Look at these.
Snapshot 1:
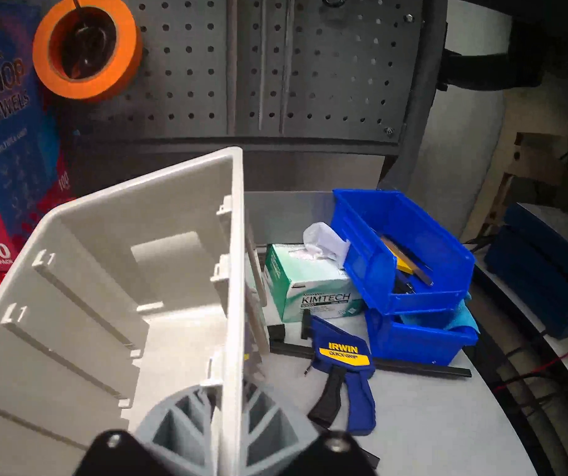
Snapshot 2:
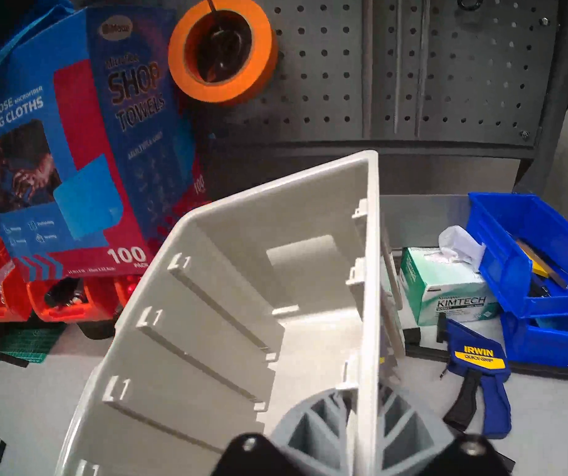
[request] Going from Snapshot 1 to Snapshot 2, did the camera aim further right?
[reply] no
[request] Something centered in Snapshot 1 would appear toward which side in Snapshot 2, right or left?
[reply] right
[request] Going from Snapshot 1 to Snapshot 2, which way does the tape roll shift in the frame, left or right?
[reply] right
